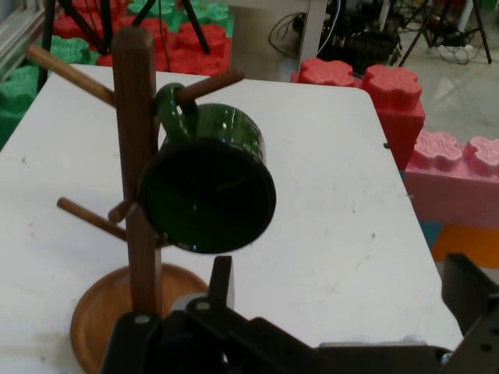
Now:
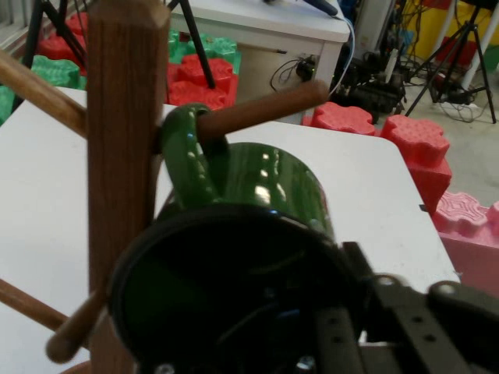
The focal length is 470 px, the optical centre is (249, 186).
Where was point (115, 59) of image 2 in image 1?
[127, 66]
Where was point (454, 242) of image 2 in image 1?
[432, 177]
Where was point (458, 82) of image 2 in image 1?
[454, 25]
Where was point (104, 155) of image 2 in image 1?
[125, 117]
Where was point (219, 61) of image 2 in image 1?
[213, 27]
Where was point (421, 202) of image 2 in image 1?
[385, 141]
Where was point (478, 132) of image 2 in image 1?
[473, 73]
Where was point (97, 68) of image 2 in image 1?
[119, 71]
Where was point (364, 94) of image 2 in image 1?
[359, 44]
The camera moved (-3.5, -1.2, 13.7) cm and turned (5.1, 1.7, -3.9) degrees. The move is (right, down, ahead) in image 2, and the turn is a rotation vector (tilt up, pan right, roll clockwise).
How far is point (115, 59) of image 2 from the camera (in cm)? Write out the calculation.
Same point in image 1: (127, 66)
Lens distortion: small
Corrected for the turn = (127, 66) rotated by (-5.1, -1.7, 3.9) degrees = (121, 101)
Shift in y = 101 - 59 = 42 px
Pixels from centre = 101 - 186 = -85 px
Depth = (focal length * move down - pixels from centre * move ahead) / shift = (470 * (-1.2) - (-85) * 13.7) / 42 = (-564 - (-1164.5)) / 42 = 600.5 / 42 = 14.3 cm
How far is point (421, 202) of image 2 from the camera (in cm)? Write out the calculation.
Same point in image 1: (385, 141)
Lens distortion: small
Corrected for the turn = (385, 141) rotated by (-5.1, -1.7, 3.9) degrees = (371, 192)
Shift in x = 371 - 421 = -50 px
Pixels from centre = 371 - 249 = 122 px
Depth = (focal length * move right - pixels from centre * move ahead) / shift = (470 * (-3.5) - 122 * 13.7) / (-50) = (-1645 - 1671.4) / (-50) = -3316.4 / (-50) = 66.3 cm
